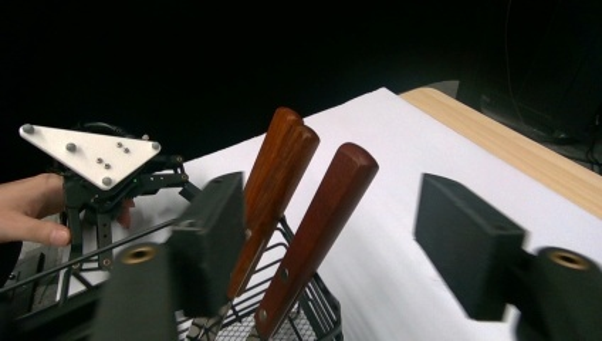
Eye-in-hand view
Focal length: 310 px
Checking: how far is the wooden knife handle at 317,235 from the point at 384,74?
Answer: My estimate is 48.6 inches.
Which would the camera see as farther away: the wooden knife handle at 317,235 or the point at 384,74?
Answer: The point at 384,74 is more distant.
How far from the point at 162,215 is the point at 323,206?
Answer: Looks like 12.0 inches.
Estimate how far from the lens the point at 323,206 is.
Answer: Maybe 4.5 inches.
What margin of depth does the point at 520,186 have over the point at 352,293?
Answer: Looks like 2.6 inches.
